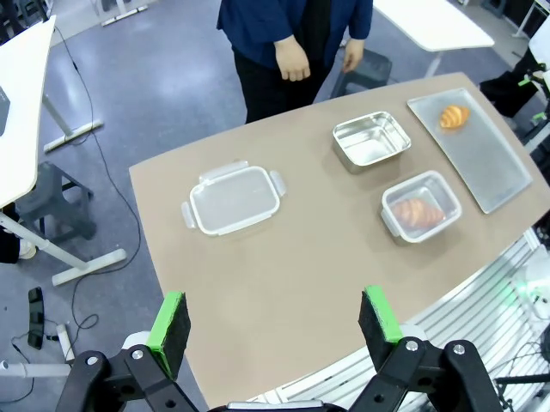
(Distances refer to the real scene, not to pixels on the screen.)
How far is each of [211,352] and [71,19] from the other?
3491 millimetres

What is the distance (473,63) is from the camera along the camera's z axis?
93.43 inches

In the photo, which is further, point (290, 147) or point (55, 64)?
point (55, 64)

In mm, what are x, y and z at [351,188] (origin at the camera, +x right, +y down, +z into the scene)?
(180, -53, 723)

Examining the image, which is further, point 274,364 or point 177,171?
point 177,171

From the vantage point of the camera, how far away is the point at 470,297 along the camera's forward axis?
0.749m

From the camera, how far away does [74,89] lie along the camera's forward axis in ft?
6.717

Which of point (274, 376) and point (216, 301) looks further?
point (216, 301)

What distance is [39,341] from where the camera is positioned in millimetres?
1270

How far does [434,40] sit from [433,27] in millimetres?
126

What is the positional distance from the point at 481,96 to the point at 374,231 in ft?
2.455

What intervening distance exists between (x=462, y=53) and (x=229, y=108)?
2.378 metres

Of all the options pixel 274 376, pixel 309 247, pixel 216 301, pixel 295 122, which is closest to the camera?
pixel 274 376

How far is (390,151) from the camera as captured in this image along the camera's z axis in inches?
30.47

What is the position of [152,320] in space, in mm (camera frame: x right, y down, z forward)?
(-607, 547, 1404)

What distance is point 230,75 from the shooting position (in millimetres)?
2094

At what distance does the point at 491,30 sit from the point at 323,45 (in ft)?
12.454

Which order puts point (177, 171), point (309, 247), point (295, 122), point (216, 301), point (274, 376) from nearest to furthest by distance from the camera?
point (274, 376) < point (216, 301) < point (309, 247) < point (177, 171) < point (295, 122)

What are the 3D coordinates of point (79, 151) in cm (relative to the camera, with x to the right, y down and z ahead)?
(-132.2, -40.1, 179.9)

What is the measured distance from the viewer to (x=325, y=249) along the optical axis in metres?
0.658

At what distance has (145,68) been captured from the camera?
83.91 inches

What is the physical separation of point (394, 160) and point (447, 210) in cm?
18.9

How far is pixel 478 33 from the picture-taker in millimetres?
1142
